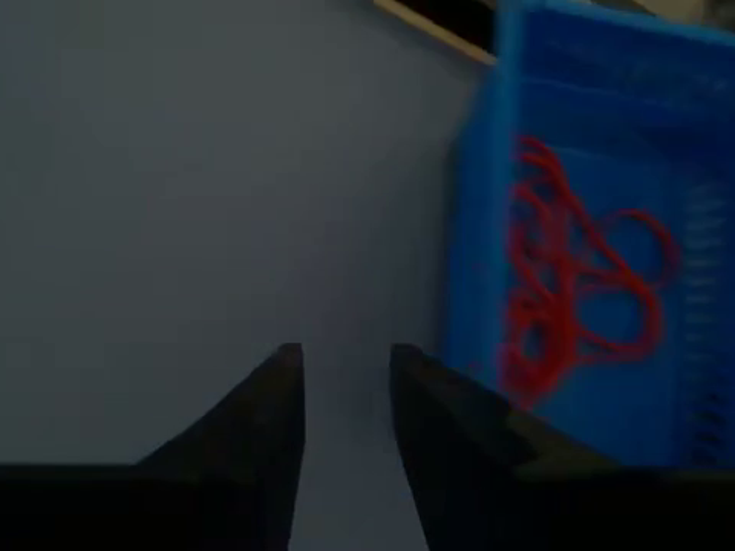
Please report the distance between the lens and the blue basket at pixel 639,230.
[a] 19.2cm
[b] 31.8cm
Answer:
a
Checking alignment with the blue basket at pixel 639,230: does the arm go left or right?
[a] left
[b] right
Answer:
b
